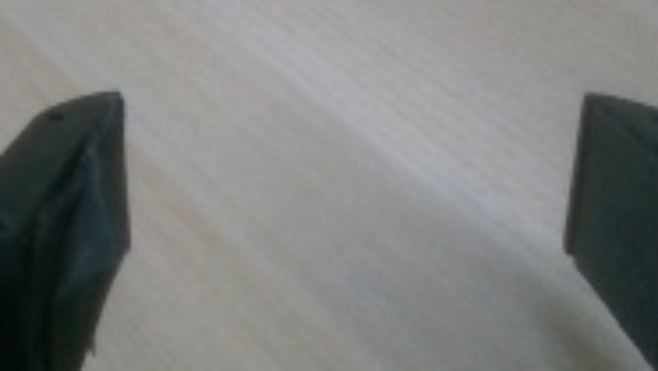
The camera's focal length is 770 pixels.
pixel (514, 93) distance to camera: 144 mm
pixel (627, 358) distance to camera: 124 mm
pixel (376, 273) distance to camera: 136 mm
pixel (129, 319) distance to camera: 141 mm
pixel (76, 157) distance to camera: 81 mm
